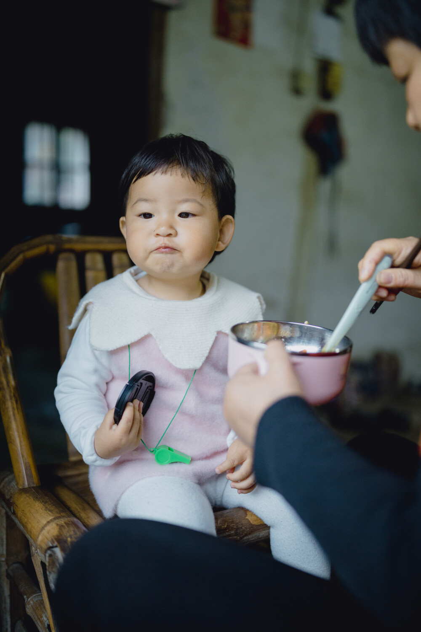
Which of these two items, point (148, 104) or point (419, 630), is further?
point (148, 104)

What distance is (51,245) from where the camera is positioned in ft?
3.59

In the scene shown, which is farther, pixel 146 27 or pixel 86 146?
pixel 86 146

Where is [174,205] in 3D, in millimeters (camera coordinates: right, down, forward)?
(-61, -189, 820)

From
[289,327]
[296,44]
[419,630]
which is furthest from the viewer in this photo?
[296,44]

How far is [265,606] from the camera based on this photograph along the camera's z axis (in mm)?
512

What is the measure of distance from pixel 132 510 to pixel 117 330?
30 centimetres

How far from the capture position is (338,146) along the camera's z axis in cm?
267

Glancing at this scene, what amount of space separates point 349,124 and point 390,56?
93.7 inches

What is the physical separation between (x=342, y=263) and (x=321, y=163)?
595 millimetres

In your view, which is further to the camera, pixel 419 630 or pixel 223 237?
pixel 223 237

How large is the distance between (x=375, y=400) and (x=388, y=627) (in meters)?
2.43

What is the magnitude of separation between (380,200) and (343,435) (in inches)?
58.3

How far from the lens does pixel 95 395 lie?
32.5 inches

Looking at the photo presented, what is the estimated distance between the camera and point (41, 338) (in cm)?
412

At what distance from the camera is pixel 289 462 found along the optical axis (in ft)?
1.46

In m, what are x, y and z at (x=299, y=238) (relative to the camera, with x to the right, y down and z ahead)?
(0.49, -0.43, 2.64)

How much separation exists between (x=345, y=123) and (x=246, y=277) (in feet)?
3.55

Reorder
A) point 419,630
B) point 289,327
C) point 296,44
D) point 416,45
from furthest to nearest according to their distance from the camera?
point 296,44 → point 289,327 → point 416,45 → point 419,630

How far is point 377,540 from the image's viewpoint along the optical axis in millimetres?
404

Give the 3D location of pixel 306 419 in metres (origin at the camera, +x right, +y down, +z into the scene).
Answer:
(0.09, 0.10, 0.45)

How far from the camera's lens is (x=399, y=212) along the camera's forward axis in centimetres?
311

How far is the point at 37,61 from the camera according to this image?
333 cm
